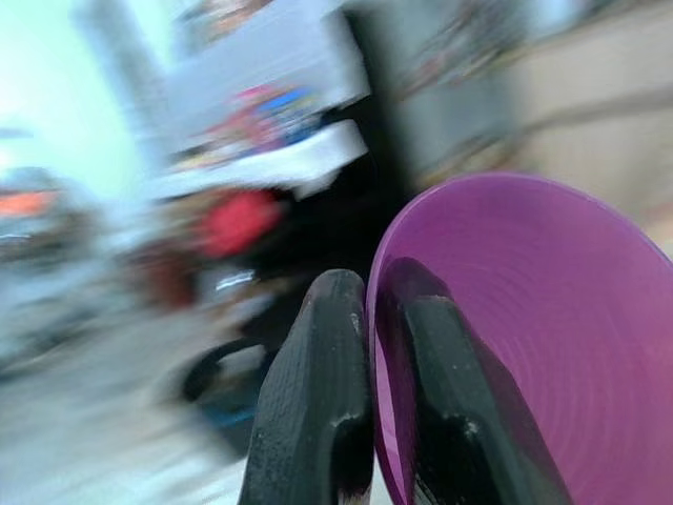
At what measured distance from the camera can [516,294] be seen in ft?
0.443

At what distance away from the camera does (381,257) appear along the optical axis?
97mm

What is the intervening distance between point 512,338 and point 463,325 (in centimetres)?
7.5

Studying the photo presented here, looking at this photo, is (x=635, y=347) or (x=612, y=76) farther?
(x=612, y=76)

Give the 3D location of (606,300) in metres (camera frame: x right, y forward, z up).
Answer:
(0.080, 0.129, -0.015)

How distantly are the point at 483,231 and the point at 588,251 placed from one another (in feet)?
0.107

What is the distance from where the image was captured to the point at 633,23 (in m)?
0.796

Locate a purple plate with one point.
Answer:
(547, 338)

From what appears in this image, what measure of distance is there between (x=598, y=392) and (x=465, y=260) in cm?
5.5

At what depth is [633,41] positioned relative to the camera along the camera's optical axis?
80.3 centimetres

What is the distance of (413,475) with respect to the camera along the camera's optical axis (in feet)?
0.239

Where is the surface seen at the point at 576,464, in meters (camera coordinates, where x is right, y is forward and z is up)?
(0.067, 0.121, -0.061)

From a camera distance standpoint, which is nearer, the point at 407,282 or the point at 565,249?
the point at 407,282

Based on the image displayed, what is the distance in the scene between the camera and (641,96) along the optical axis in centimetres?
82.3

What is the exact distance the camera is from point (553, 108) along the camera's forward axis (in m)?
0.912

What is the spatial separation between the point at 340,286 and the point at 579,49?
3.253 ft

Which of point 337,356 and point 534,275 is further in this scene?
point 534,275

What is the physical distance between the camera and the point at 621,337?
0.413 ft
